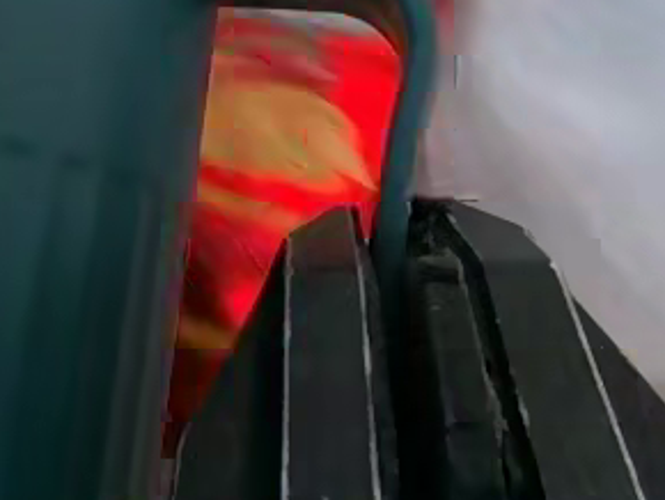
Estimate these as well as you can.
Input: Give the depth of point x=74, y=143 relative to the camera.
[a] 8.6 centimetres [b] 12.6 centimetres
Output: [a]
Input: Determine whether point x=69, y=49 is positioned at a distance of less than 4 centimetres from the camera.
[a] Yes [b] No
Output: [b]
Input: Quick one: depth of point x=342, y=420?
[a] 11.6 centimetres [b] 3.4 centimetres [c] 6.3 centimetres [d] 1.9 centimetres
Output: [c]
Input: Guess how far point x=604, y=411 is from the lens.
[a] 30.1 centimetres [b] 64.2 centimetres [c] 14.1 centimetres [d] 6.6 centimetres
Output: [d]
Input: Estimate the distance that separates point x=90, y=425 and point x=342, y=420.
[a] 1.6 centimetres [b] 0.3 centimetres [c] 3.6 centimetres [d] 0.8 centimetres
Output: [c]
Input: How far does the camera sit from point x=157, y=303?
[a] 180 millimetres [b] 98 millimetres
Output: [b]
